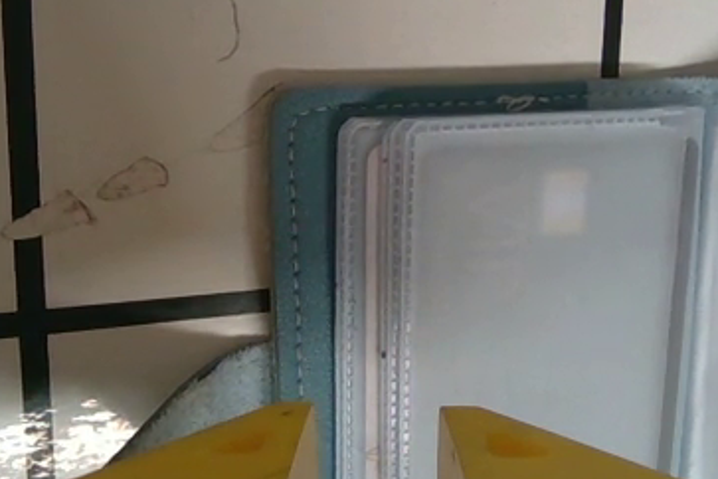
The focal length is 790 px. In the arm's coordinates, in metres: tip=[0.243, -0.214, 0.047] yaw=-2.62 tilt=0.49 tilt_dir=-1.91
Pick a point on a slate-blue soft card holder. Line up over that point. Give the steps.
Slate-blue soft card holder: at (311, 117)
Going straight down, the gripper lands at: (296, 340)
Error right in the picture ≈ 0.003 m
Error up in the picture ≈ 0.035 m
Picture right, in the arm's axes = (cos(yaw), sin(yaw)) = (cos(-2.62), sin(-2.62)) = (-0.867, -0.498)
Picture up, in the arm's axes = (-sin(yaw), cos(yaw)) = (0.498, -0.867)
Move = error right · picture right + error up · picture up = 0.003 · (-0.867, -0.498) + 0.035 · (0.498, -0.867) = (0.015, -0.032) m
Goal = tip + move = (0.243, -0.214) + (0.015, -0.032) = (0.258, -0.246) m
Distance to move = √(0.015² + (-0.032)²) = 0.035 m
Lined up before moving (within 0.02 m)? 0.035 ≥ 0.02, so no
